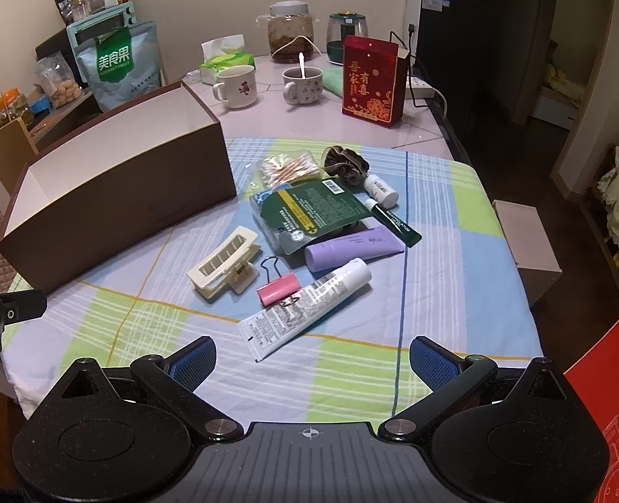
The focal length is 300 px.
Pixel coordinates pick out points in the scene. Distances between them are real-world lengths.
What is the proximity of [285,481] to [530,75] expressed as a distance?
123.42 inches

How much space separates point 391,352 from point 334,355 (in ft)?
0.182

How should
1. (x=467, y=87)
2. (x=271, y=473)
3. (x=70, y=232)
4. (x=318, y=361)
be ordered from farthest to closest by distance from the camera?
(x=467, y=87) → (x=70, y=232) → (x=318, y=361) → (x=271, y=473)

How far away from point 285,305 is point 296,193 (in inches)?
5.75

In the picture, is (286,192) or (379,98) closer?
(286,192)

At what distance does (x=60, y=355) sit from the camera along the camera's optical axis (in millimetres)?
266

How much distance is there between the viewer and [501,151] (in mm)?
1818

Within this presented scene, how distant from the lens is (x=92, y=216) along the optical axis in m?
0.306

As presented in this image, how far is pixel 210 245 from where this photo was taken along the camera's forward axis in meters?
0.363

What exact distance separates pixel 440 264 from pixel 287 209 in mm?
190

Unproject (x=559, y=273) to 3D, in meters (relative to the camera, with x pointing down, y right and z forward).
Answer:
(0.065, 0.890, 0.818)

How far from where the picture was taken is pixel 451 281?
32.0 cm

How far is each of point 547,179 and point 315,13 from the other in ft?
6.031

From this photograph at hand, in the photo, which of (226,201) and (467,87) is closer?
(226,201)

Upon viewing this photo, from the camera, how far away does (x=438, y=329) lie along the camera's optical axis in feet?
0.934

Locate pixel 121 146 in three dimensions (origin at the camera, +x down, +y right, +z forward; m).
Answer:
(-0.203, -0.355, 0.477)

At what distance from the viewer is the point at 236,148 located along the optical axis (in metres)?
0.499

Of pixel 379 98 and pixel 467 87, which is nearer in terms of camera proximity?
pixel 379 98

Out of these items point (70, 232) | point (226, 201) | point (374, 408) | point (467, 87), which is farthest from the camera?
point (467, 87)

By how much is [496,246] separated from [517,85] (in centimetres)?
281.1

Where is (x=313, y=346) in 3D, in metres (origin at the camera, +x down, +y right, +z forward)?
(0.089, 0.003, 0.280)

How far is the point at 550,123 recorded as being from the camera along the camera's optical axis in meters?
2.249

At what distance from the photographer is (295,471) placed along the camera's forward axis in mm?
44
